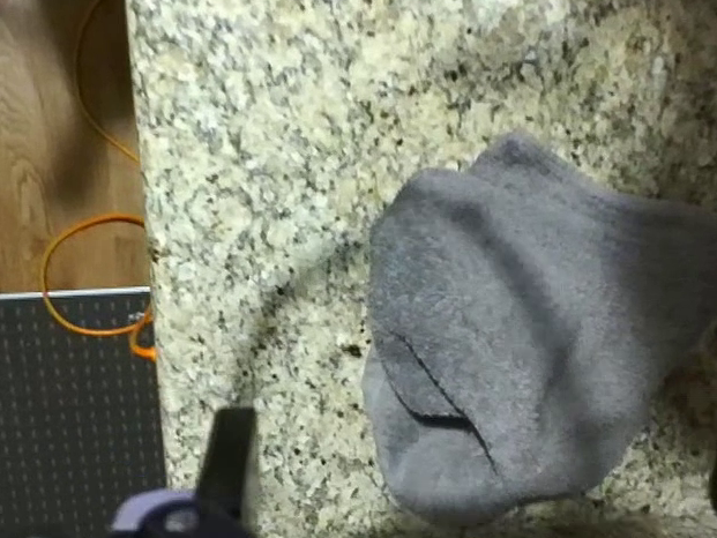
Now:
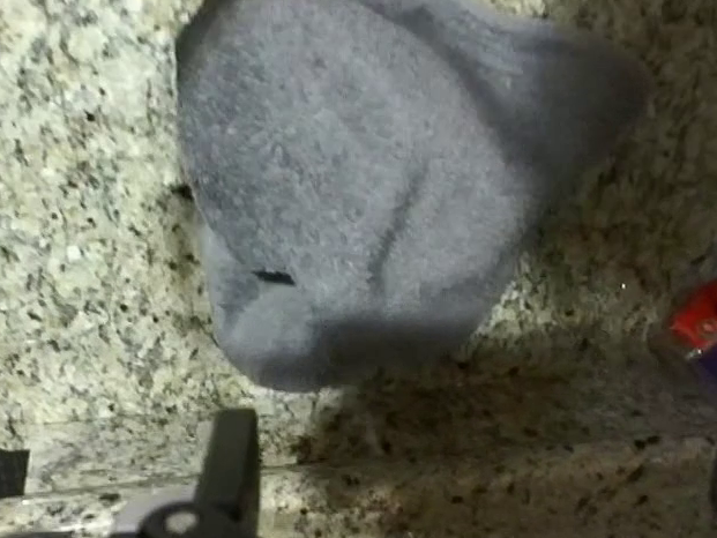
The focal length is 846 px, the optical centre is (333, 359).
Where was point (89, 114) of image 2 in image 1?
[279, 289]
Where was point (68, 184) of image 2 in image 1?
[259, 346]
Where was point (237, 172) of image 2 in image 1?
[422, 332]
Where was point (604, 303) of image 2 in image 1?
out of view
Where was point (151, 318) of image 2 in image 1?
[320, 460]
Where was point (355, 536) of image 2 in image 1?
out of view
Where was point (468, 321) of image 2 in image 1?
[612, 457]
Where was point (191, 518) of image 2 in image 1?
on the gripper
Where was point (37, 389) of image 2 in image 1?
hidden
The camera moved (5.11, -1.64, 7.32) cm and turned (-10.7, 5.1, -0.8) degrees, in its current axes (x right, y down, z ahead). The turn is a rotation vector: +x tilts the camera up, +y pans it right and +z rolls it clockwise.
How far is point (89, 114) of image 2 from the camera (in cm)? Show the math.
Match in image 1: (279, 289)
Lens distortion: small
With the camera's turn undone = (279, 289) rotated by (10.7, -5.1, 0.8) degrees = (202, 123)
Parallax in x = 202 - 89 = 113 px
Pixels from centre = 202 - 333 = -131 px
Depth = (focal length × move right - pixels from centre × move ahead) / parallax = (846 × 5.11 - (-131) × 7.32) / 113 = (4323.06 - (-958.92)) / 113 = 5281.98 / 113 = 46.7 cm
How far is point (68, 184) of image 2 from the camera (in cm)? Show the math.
Match in image 1: (259, 346)
Lens distortion: small
With the camera's turn undone = (259, 346) rotated by (10.7, -5.1, 0.8) degrees = (181, 183)
Parallax in x = 181 - 68 = 113 px
Pixels from centre = 181 - 333 = -152 px
Depth = (focal length × move right - pixels from centre × move ahead) / parallax = (846 × 5.11 - (-152) × 7.32) / 113 = (4323.06 - (-1112.64)) / 113 = 5435.7 / 113 = 48.1 cm
